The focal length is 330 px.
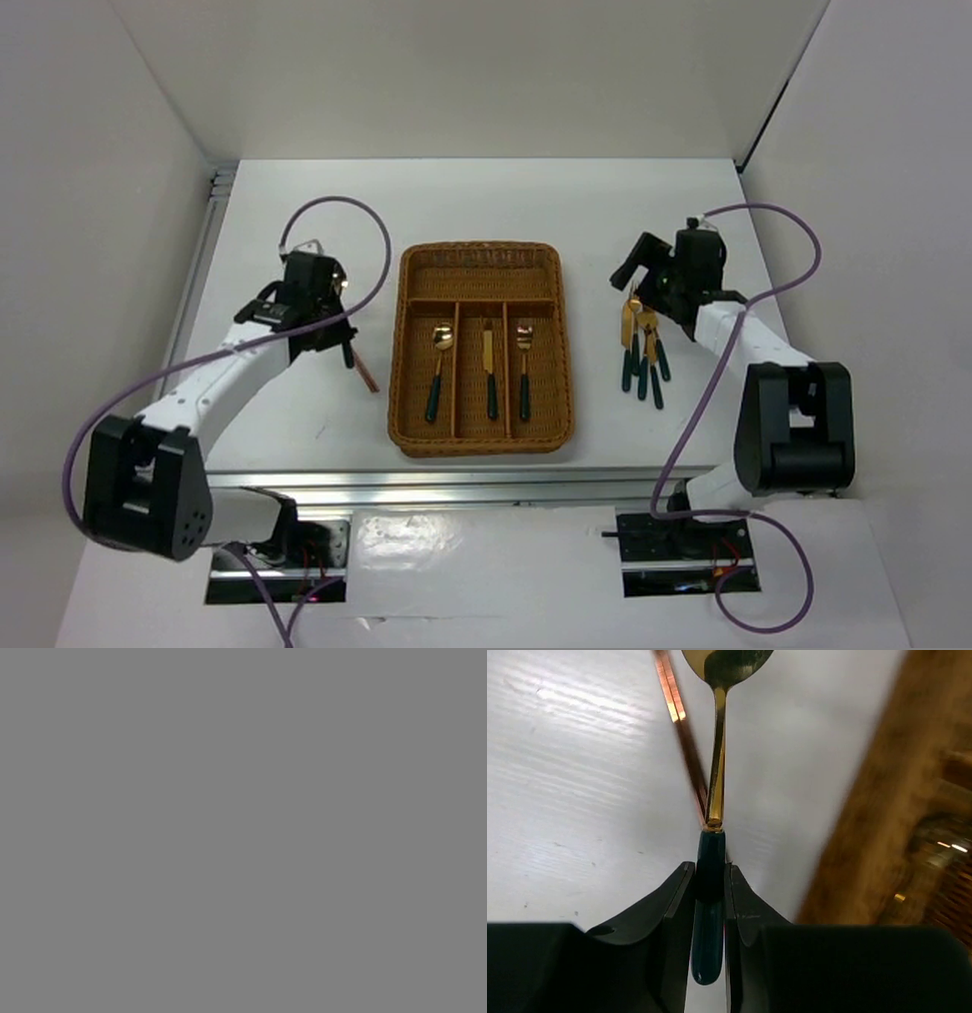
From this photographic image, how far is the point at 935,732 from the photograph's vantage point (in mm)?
165

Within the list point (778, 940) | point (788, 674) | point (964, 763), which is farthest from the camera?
point (788, 674)

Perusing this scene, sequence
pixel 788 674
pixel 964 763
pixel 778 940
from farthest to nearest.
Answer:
pixel 788 674, pixel 964 763, pixel 778 940

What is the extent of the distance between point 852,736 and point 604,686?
0.523 ft

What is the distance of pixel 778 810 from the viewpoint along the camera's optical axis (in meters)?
0.226

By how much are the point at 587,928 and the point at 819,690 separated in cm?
22.2

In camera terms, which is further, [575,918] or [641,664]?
[575,918]

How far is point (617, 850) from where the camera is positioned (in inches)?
8.42

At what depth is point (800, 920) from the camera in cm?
24.3

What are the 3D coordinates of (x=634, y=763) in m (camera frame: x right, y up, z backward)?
(-0.059, 0.042, -0.201)

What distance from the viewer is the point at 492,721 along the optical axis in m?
0.181

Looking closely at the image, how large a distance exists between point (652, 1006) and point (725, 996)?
21.9 centimetres

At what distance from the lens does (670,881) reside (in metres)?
0.115

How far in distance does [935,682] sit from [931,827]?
0.100 meters

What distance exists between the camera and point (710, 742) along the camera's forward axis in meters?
0.206

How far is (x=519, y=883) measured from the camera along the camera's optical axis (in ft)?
0.683

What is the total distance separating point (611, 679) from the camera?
0.187 metres

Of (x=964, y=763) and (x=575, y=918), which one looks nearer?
(x=964, y=763)

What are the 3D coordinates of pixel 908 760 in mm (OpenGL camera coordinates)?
(92, 37, -170)

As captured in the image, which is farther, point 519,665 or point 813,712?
point 813,712

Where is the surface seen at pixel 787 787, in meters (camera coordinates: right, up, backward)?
(0.039, 0.030, -0.223)

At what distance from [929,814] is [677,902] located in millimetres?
206

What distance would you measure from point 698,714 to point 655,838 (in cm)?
8.4
